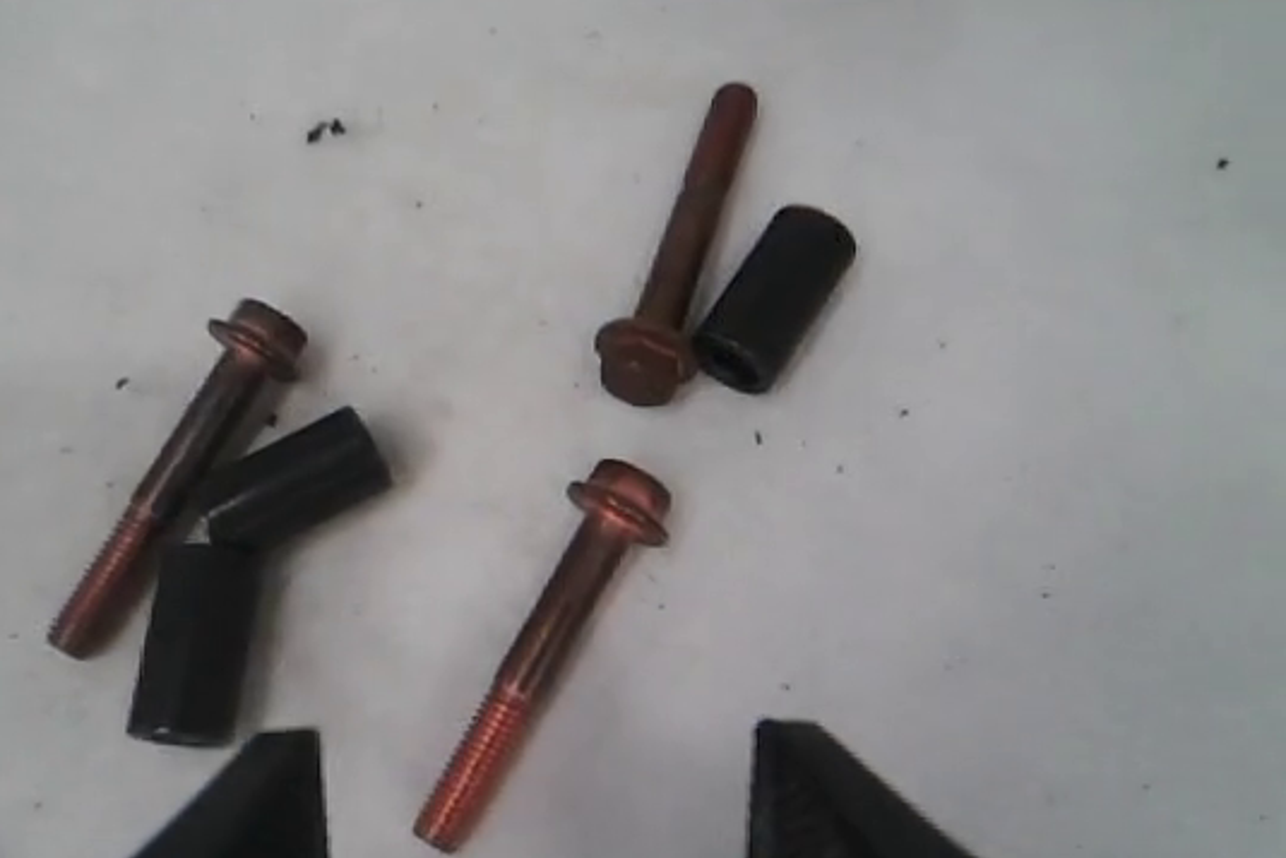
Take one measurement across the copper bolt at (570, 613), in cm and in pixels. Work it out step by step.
Actual size ≈ 7.1 cm
Edge pixels: (470, 834), (637, 469)
Size in the image = √((637 - 470)² + (834 - 469)²) = 401 px
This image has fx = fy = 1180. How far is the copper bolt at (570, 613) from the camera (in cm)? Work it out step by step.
Distance from the camera = focal length · actual size / size in the image = 1180 · 7.1 / 401 = 20.9 cm
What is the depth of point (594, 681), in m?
0.22
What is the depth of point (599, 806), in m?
0.21
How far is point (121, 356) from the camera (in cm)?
24.6
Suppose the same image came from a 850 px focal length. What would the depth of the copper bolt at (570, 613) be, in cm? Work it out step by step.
Distance from the camera = focal length · actual size / size in the image = 850 · 7.1 / 401 = 15.0 cm
